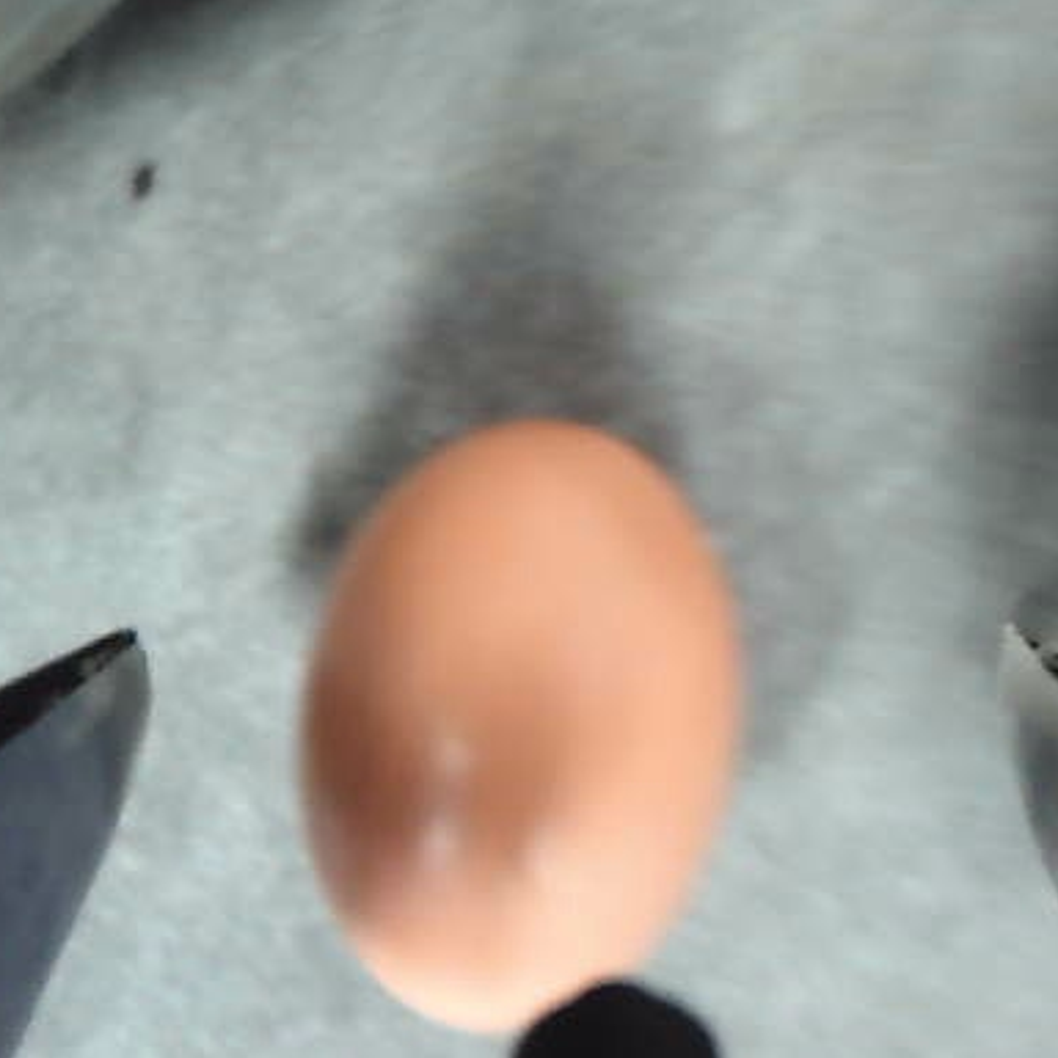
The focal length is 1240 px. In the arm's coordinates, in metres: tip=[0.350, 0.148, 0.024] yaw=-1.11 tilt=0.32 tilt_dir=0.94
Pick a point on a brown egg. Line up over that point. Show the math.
Brown egg: at (519, 703)
Going straight down, the gripper lands at: (599, 666)
Offset right in the image ≈ -0.004 m
Offset up in the image ≈ 0.003 m
Image right, in the arm's axes = (cos(yaw), sin(yaw)) = (cos(-1.11), sin(-1.11)) = (0.445, -0.896)
Image up, in the arm's axes = (-sin(yaw), cos(yaw)) = (0.896, 0.445)
Move = offset right × image right + offset up × image up = -0.004 × (0.445, -0.896) + 0.003 × (0.896, 0.445) = (0.001, 0.005) m
Target = tip + move = (0.350, 0.148) + (0.001, 0.005) = (0.351, 0.153) m
Length of the move = √(0.001² + 0.005²) = 0.005 m
Already lined up (within 0.02 m)? 0.005 < 0.02, so yes
